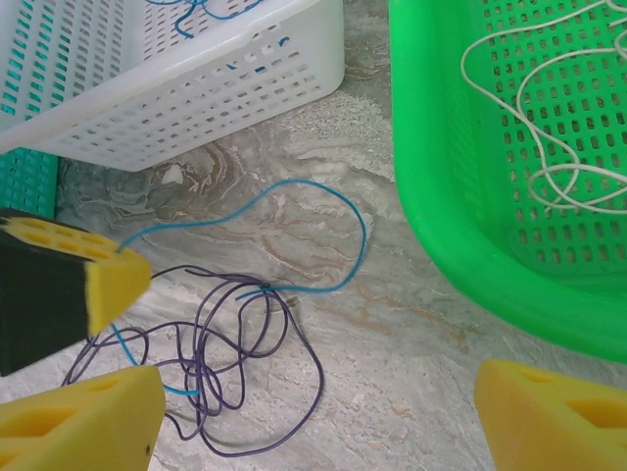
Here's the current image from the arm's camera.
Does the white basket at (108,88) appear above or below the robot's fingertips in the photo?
above
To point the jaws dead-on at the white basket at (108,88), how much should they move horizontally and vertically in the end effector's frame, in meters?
left 0.10 m, up 0.06 m
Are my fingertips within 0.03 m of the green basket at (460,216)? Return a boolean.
false
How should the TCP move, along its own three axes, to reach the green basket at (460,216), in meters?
right 0.04 m, up 0.03 m, forward 0.04 m
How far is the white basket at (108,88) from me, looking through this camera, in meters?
0.19 m
